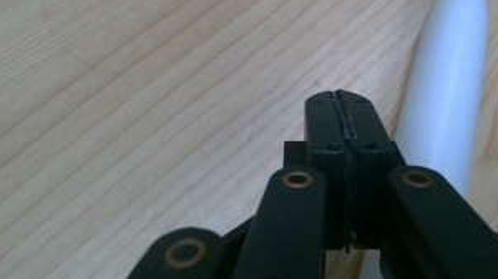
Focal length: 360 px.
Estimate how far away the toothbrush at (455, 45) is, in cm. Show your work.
Actual span ≈ 2.3 cm
Opposite edges: (420, 41), (486, 50)
Apparent span = √((486 − 420)² + (50 − 41)²) = 67 px
Distance from the camera = focal length × actual span / apparent span = 360 × 2.3 / 67 = 12.4 cm
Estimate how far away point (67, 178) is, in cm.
12.5
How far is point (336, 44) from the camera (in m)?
0.146
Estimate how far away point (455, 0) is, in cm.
13.9
